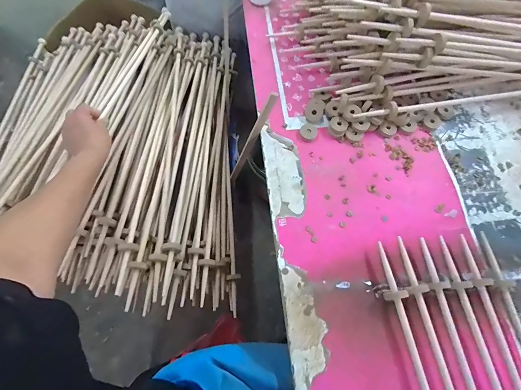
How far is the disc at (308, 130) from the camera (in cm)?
54.1
